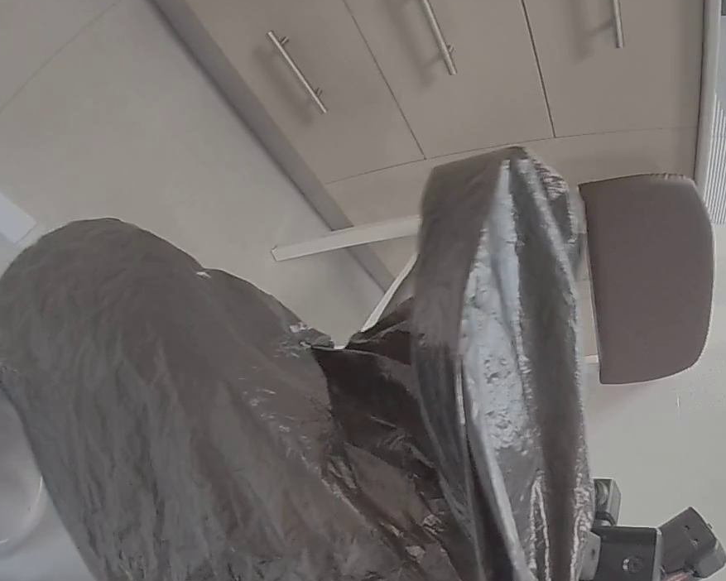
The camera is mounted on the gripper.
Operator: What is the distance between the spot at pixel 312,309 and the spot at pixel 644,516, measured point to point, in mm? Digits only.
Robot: 970
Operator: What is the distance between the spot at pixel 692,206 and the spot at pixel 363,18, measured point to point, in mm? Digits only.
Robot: 527
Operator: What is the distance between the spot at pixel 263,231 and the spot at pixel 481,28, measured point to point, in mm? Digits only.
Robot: 540
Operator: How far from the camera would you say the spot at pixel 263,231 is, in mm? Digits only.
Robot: 900
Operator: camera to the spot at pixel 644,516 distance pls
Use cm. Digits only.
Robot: 81.2
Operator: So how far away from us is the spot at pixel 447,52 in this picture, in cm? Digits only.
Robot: 56.2
